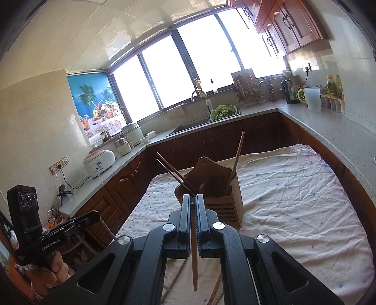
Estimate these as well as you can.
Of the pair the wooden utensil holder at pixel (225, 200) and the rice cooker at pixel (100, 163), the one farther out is the rice cooker.
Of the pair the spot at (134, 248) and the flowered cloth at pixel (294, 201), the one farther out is the flowered cloth at pixel (294, 201).
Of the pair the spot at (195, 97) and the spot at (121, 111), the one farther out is the spot at (121, 111).
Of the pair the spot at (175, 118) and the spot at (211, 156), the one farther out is the spot at (175, 118).
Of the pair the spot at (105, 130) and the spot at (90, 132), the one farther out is the spot at (105, 130).
